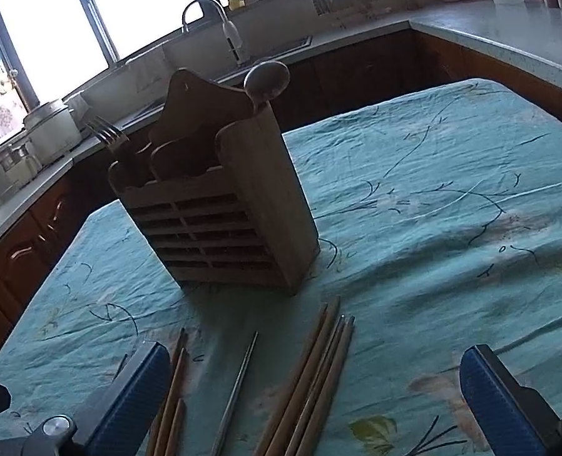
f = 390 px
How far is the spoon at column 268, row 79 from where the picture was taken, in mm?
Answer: about 275 millimetres
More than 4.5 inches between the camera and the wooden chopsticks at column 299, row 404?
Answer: yes
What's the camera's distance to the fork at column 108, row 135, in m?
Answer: about 0.322 metres
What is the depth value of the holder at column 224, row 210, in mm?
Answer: about 274 millimetres
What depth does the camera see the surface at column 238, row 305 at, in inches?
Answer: about 12.5 inches
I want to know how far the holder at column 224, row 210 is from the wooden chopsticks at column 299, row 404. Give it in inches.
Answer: about 5.6 inches
